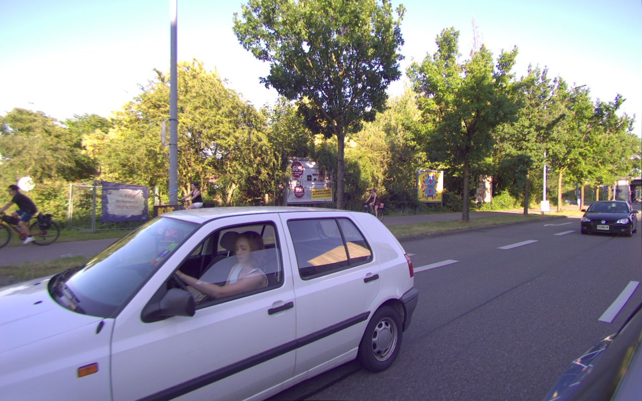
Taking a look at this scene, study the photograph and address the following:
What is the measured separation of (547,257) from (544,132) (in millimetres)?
19098

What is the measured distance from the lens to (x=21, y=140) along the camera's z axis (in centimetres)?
1900

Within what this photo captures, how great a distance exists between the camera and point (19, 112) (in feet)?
70.0

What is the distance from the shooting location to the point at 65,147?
2096 cm

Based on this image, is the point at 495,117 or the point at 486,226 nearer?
the point at 495,117

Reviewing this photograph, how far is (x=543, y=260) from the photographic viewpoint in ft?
25.7

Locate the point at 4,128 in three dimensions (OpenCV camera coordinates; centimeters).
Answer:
(-1936, -409, 2055)

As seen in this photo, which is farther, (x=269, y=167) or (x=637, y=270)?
(x=269, y=167)

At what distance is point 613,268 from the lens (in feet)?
22.5

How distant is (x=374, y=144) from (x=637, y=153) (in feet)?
136

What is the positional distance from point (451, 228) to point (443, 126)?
5771 millimetres

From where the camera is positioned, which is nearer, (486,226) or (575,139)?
(486,226)

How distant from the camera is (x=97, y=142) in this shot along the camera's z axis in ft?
48.2

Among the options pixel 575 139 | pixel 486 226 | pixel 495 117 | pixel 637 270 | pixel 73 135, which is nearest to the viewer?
pixel 637 270

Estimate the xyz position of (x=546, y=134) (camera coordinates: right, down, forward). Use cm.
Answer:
(1732, -448, 2499)

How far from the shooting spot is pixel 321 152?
21.2 m

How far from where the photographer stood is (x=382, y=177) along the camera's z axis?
23.2 metres

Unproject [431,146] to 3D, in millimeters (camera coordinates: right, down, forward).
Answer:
(6148, -2564, 17745)

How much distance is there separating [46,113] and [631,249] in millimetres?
32274

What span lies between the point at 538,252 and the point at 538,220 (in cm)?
1457

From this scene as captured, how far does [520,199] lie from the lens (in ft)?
134

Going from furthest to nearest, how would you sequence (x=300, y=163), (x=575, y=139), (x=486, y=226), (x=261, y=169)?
(x=575, y=139) → (x=300, y=163) → (x=261, y=169) → (x=486, y=226)

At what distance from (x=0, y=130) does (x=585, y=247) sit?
98.2 ft
